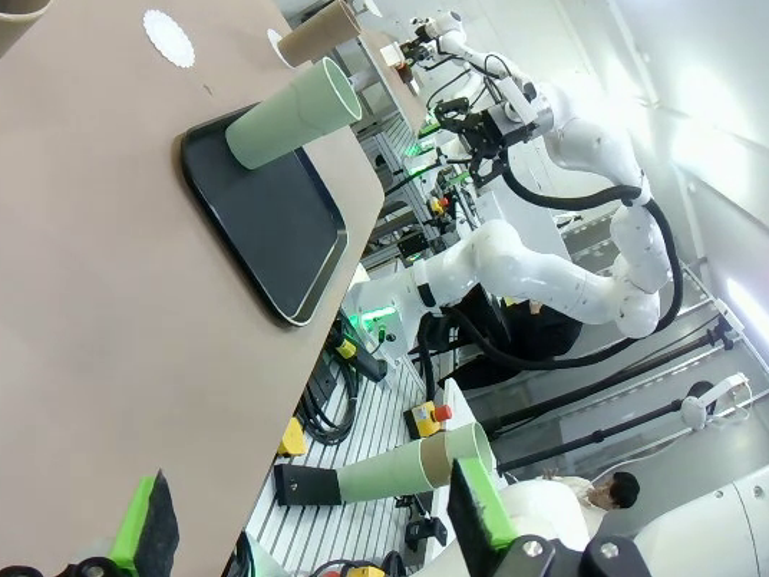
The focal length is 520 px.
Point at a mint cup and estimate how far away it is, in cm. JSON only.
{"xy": [317, 105], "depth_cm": 55.6}
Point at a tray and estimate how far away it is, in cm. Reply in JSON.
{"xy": [276, 217], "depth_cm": 67.0}
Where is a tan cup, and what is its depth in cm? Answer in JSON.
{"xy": [333, 26], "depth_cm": 92.7}
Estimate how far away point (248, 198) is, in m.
0.624
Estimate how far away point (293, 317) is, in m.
0.597
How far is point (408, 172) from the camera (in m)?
2.469
